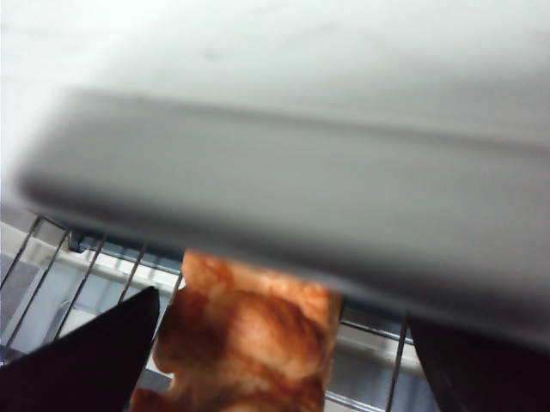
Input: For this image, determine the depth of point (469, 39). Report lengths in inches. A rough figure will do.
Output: 5 inches.
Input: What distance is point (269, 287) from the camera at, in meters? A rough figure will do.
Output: 0.11 meters.
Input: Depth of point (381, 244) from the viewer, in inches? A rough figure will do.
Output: 5 inches.
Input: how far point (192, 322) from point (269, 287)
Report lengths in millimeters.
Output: 24 millimeters.
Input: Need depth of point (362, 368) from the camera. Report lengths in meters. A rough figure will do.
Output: 0.17 meters.
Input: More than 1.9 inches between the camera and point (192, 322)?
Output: Yes.
